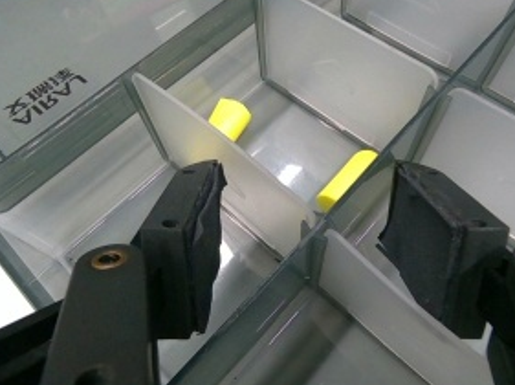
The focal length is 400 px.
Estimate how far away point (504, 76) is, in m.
0.14
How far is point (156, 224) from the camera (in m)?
0.06
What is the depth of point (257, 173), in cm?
8.4
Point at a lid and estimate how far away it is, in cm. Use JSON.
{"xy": [11, 44], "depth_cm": 16.8}
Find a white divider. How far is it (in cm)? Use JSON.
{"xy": [266, 206], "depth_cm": 9.2}
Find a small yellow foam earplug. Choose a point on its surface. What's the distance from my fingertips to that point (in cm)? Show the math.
Where the fingertips would meet: at (313, 199), depth: about 11.2 cm
Small yellow foam earplug: at (231, 114), depth: about 13.2 cm
Forward = object depth - fingertip depth = 13.2 - 11.2 = 2.0 cm
Right of the fingertips: about -2.5 cm
Down from the fingertips: about -2.8 cm
Total distance = sqrt(forward^2 + right^2 + down^2) = sqrt(2.0^2 + (-2.5)^2 + (-2.8)^2) = 4.3 cm
